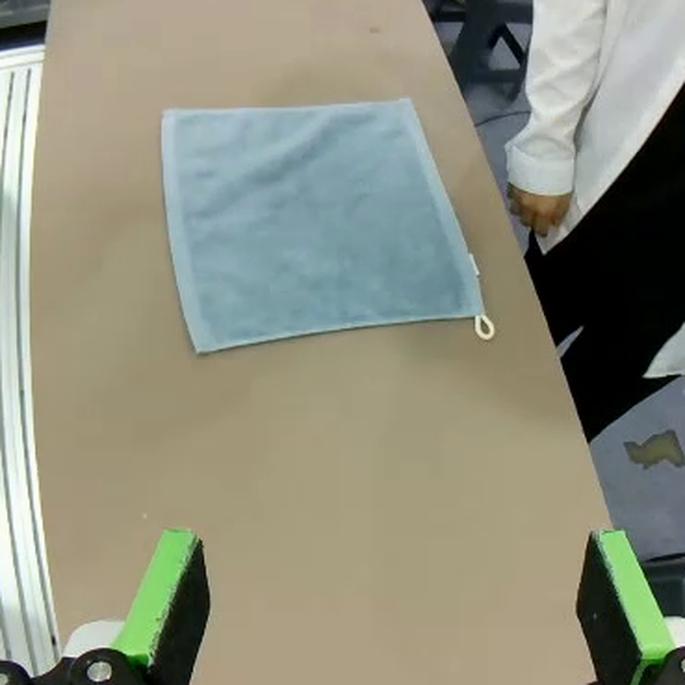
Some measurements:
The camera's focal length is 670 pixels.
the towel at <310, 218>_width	351 millimeters
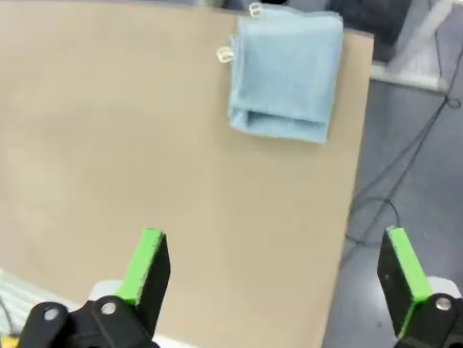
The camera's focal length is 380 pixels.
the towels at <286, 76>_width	180 millimeters
